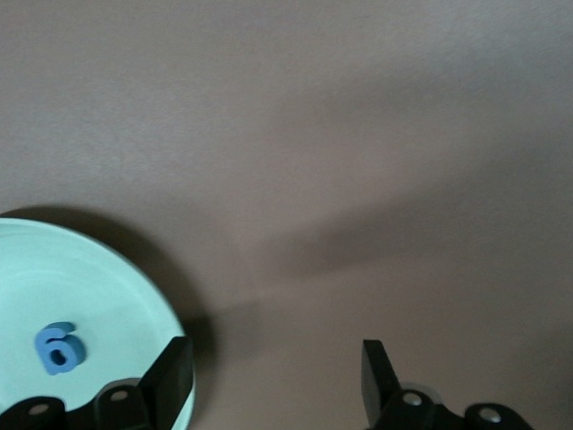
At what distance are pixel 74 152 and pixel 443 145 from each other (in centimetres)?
21.9

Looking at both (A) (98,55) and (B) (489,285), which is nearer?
(A) (98,55)

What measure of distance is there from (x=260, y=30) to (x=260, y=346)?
0.197m

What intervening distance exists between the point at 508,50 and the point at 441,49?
3.9 cm

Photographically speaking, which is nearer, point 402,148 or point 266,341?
point 402,148

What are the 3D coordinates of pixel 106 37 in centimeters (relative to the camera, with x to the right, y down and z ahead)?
(-10.0, -9.9, 22.3)

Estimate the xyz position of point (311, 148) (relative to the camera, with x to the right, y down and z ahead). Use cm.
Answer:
(1.5, -4.0, 23.4)

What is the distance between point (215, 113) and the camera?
0.758 ft

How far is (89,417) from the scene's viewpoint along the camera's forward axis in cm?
11.4

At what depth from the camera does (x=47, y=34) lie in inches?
8.77

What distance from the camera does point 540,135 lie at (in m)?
0.230

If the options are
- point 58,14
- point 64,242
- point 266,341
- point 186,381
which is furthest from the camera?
point 266,341

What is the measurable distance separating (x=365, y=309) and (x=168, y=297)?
129 mm

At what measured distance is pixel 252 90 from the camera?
0.227 m

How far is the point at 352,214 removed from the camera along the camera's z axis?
0.243 m

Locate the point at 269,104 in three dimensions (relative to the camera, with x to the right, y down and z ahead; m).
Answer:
(-0.010, -0.064, 0.229)

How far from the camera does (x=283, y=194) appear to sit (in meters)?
0.241

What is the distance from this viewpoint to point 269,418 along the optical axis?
0.279 meters

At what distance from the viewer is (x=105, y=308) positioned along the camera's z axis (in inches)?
10.12

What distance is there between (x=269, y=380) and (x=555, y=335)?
199 millimetres

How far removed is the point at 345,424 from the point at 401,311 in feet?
0.313

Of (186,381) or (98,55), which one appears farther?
(98,55)

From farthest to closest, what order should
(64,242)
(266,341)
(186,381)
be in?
1. (266,341)
2. (64,242)
3. (186,381)
